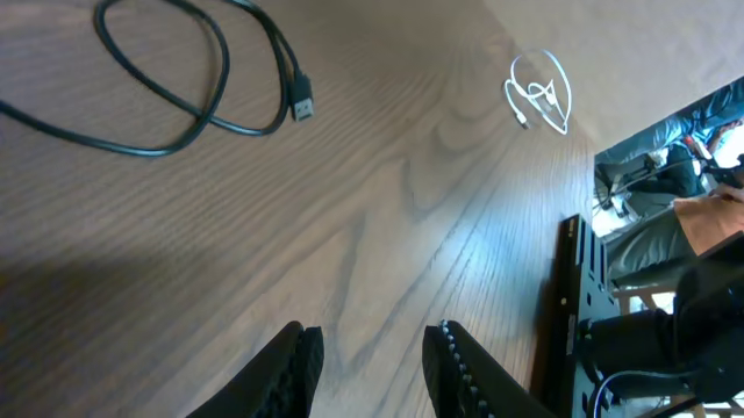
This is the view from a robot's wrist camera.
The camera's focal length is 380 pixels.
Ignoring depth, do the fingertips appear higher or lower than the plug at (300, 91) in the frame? lower
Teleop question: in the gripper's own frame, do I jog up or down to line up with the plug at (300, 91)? up
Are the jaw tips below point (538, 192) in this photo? yes
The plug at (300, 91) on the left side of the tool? yes
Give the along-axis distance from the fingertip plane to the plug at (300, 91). 205 millimetres
